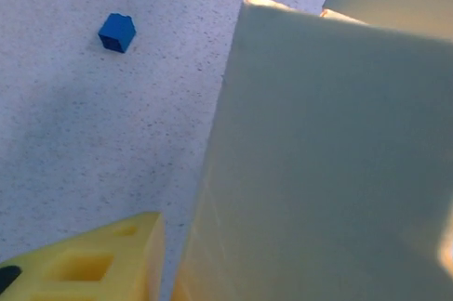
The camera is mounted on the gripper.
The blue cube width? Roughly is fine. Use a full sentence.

Measured across, the blue cube comes to 4 cm.

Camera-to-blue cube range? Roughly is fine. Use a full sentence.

Seen from the camera, the blue cube lies at a depth of 47 cm.

